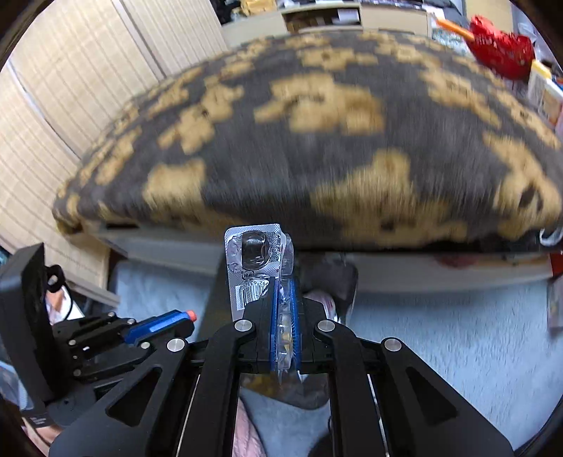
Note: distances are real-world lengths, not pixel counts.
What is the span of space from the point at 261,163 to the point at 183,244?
0.282 metres

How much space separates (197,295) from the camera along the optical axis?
0.556 metres

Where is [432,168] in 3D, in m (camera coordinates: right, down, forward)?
(0.098, -0.040, 0.111)

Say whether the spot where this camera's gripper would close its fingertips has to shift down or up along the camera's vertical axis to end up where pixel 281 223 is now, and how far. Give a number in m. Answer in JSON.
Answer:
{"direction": "up", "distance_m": 0.043}

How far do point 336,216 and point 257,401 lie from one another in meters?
0.479

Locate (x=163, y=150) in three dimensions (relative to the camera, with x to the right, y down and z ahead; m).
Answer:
(-0.136, -0.094, 0.211)

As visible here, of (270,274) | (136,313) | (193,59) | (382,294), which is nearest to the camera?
(270,274)

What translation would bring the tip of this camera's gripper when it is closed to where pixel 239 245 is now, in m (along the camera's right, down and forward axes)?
(-0.024, -0.029, -0.014)

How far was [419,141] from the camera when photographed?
12.2cm

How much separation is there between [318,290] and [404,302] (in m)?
0.298

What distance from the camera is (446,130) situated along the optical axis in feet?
0.397

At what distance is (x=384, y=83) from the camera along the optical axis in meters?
0.171

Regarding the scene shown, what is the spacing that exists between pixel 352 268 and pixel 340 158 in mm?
163

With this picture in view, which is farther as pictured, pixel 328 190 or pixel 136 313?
pixel 136 313

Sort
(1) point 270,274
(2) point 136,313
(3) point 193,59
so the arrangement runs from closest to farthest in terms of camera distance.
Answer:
1. (1) point 270,274
2. (2) point 136,313
3. (3) point 193,59

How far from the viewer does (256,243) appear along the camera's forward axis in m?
0.115

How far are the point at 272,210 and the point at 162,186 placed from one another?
11.1 centimetres

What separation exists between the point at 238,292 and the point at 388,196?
10.9cm

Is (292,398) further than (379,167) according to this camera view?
Yes

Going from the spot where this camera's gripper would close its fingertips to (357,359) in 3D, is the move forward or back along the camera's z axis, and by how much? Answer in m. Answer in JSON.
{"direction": "back", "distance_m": 0.072}

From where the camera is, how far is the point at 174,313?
15.9 cm

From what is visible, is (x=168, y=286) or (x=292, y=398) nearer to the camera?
(x=292, y=398)

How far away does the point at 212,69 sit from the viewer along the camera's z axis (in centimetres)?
35.4

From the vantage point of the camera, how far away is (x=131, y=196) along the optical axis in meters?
0.195

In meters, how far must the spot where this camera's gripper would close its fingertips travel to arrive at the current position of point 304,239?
0.079

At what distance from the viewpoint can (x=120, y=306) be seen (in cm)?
61.0

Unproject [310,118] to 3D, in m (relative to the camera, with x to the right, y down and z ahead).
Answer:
(0.025, -0.094, 0.162)
